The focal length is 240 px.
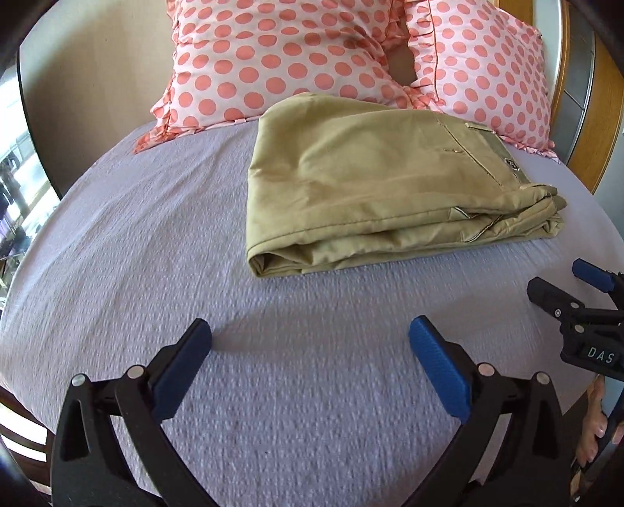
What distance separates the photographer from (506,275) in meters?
0.133

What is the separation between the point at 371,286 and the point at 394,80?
0.522m

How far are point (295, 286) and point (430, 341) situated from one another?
0.252 ft

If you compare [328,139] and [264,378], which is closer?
[264,378]

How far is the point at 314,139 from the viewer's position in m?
0.212

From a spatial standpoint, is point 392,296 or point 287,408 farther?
point 392,296

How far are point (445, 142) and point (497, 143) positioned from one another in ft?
0.369

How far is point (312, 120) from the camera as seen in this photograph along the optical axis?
224 mm

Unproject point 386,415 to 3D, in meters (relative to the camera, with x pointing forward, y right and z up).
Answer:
(0.087, 0.034, -0.073)

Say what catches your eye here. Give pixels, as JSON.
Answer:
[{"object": "window", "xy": [15, 187]}]

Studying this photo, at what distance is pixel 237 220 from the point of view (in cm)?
17.0

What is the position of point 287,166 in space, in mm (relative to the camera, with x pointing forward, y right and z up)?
(187, -20, 73)

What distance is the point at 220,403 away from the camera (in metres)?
0.091

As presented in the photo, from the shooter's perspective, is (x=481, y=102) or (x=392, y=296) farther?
(x=481, y=102)

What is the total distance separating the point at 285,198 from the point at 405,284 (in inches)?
3.48

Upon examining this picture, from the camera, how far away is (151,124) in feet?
1.268

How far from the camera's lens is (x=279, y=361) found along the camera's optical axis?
4.17 inches

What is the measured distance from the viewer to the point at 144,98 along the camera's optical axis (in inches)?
15.72
